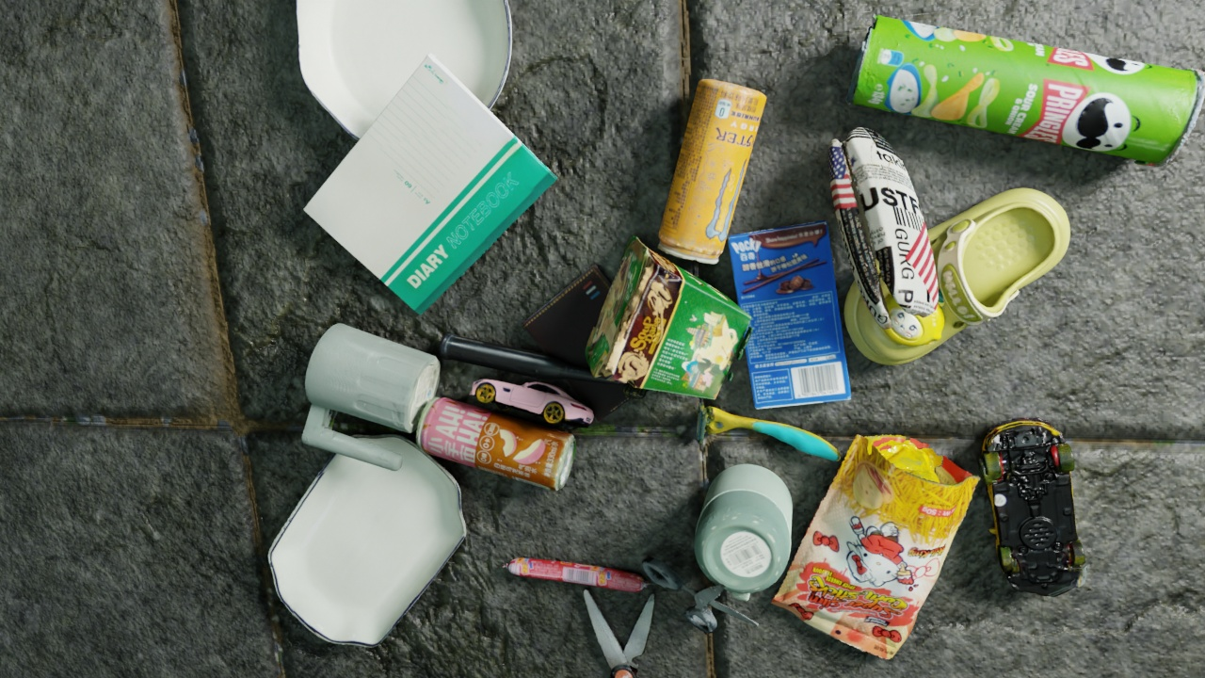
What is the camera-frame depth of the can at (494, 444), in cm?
83.8
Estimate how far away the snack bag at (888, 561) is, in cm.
77.6
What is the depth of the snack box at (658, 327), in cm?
74.4
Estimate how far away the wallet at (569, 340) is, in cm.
81.1
